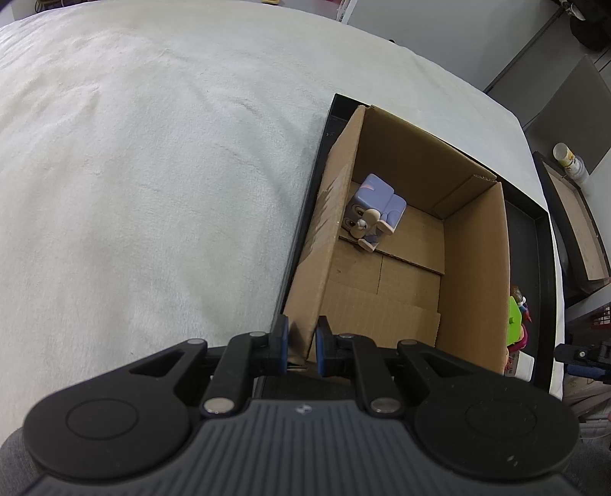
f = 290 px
### What depth would a depth sensor at the camera report for the brown cardboard box at x=474, y=267? A rough figure will do. Use a full sentence.
From the lens, the brown cardboard box at x=474, y=267 is about 23 cm away.

### I want to know how far the spot at x=536, y=274 is from the white cloth at x=153, y=172. A rough figure will do. Use a full sentence.
The distance of the spot at x=536, y=274 from the white cloth at x=153, y=172 is about 54 cm.

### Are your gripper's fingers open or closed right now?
My gripper is nearly closed, with only a narrow gap between the fingertips.

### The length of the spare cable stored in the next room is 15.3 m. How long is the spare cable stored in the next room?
The spare cable is 15.3 m long.

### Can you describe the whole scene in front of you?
An open brown cardboard box sits in a black tray on a surface covered with a white cloth, and a small lilac figurine lies inside the box. A few small colourful items are in the tray to the right of the box. My dark gripper is in the foreground, and other items are visible beyond the right edge of the cloth.

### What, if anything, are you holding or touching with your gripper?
I don't appear to be holding anything, though my fingertips are close to the near edge of the cardboard box.

### Check whether the distance from the camera to the lilac block figurine at x=376, y=208 is below 40 cm.
Yep.

### How far does the brown cardboard box at x=474, y=267 sit from the lilac block figurine at x=376, y=208? A rough figure will do. Use a full sentence.
The direct distance between the lilac block figurine at x=376, y=208 and the brown cardboard box at x=474, y=267 works out to 11 cm.

